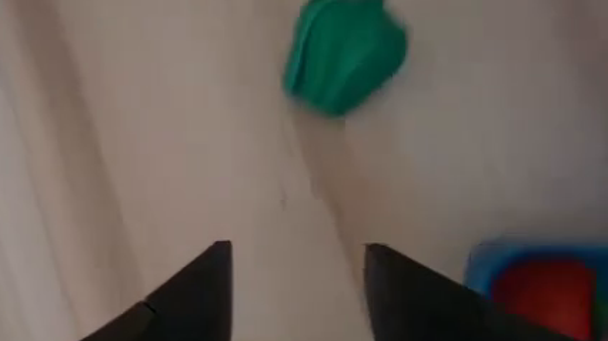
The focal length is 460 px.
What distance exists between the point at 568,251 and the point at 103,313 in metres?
0.24

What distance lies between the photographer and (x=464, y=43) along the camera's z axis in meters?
0.23

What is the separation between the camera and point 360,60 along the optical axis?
0.658ft

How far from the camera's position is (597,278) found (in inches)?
8.52

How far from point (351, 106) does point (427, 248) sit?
0.08 metres

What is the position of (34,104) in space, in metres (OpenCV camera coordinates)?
(-0.164, -0.040, 0.267)

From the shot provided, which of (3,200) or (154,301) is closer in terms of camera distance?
(154,301)

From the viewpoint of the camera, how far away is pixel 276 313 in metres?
0.24

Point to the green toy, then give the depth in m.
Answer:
[347, 52], 0.200 m

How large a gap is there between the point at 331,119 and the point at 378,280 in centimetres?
15.0

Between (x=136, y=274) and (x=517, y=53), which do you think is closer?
(x=517, y=53)

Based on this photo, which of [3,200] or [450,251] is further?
[3,200]

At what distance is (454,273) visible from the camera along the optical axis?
0.748 feet

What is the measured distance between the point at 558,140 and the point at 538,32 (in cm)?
5.1

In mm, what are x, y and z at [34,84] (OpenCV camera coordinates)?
(-164, -52, 267)

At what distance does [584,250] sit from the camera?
0.22 m

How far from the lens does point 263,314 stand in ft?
0.79

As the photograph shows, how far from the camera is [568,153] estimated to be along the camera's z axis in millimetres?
222
